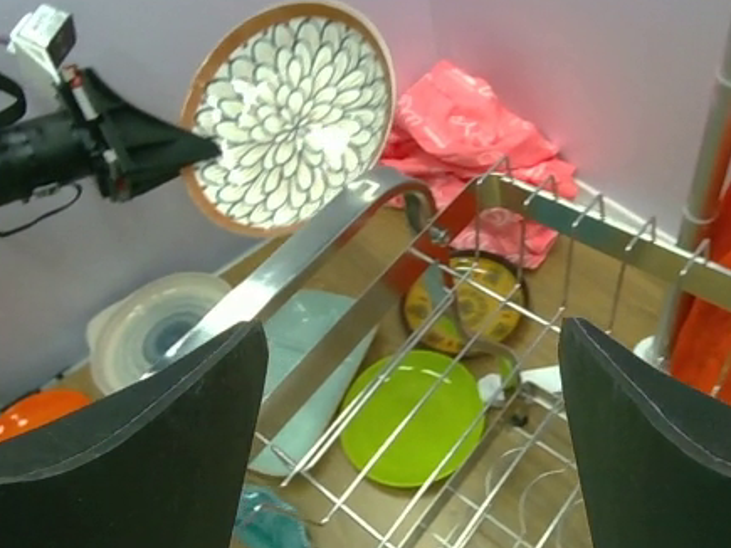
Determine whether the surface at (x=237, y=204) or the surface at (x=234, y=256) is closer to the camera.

surface at (x=237, y=204)

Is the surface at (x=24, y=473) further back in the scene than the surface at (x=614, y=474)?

Nope

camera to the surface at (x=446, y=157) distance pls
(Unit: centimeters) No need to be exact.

78

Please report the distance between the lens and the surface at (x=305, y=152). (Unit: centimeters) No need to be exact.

56

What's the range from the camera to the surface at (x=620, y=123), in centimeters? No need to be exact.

73

